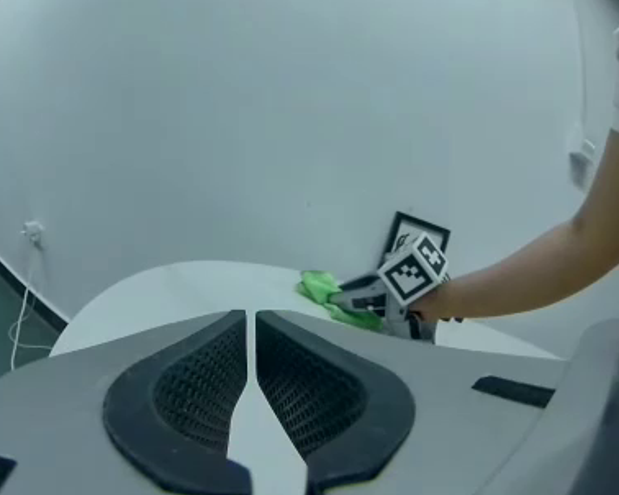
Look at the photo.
Tell me the distance between the camera and pixel 300,141.
Answer: 22.1 in.
Using depth, how far is pixel 334,190 from pixel 51,163?
Answer: 39.1 in.
How far is pixel 285,384 from me, looking through this camera?
Answer: 3.9 in.
Could you work out the distance between pixel 285,384 and pixel 136,22?
Answer: 37.2 in.
Pixel 121,233 — depth?
Answer: 24.6 in.
